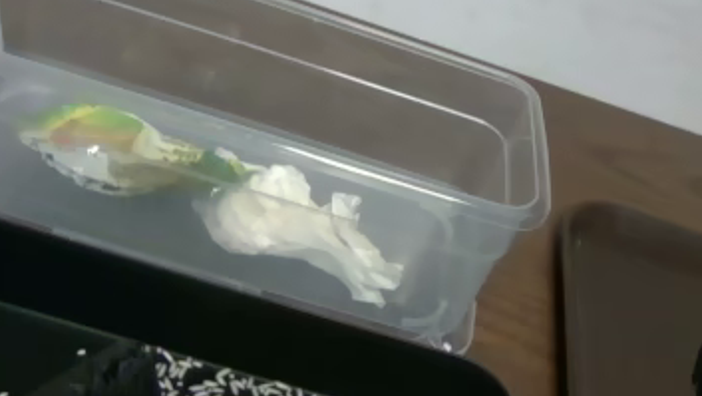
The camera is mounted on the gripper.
- the spot at pixel (x=162, y=205) range from camera (cm): 31.9
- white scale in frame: no
- the spot at pixel (x=667, y=331) depth from viewpoint (cm): 38.1
- the yellow-green wrapper at pixel (x=112, y=146) z distance from camera (cm): 29.8
- can see the white tissue: yes
